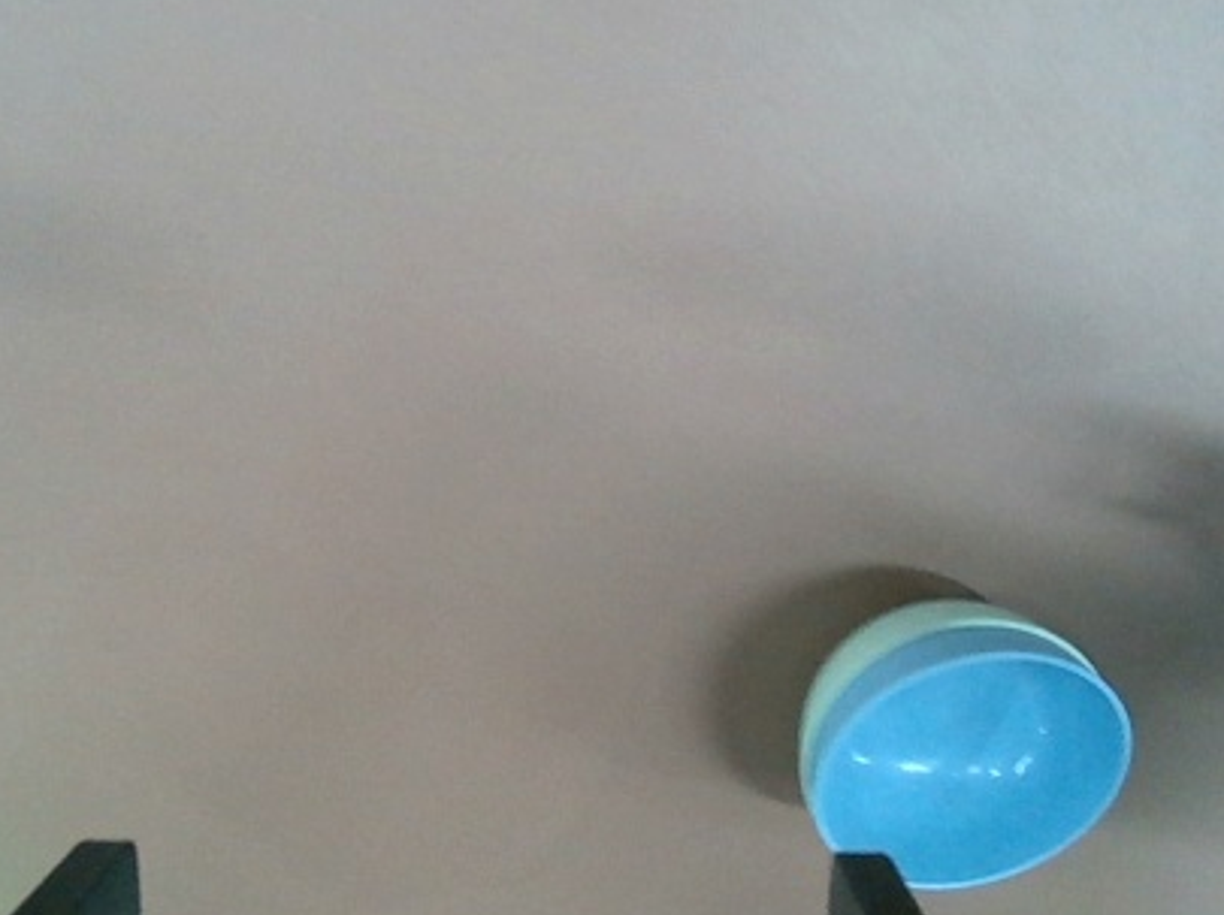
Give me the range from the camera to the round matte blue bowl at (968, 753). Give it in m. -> The round matte blue bowl at (968, 753) sits about 0.529 metres away.
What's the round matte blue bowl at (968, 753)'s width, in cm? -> 13.2 centimetres
